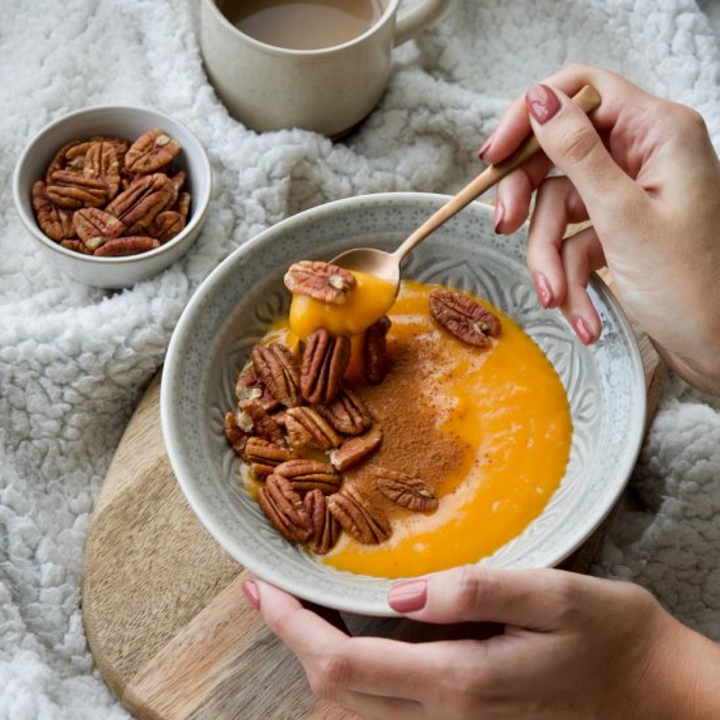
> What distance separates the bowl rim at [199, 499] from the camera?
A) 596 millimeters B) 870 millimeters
A)
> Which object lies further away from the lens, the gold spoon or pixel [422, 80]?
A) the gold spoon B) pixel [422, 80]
B)
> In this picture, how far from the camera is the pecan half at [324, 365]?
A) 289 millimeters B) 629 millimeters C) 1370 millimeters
B)
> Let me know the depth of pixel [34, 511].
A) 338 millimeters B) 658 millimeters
B)
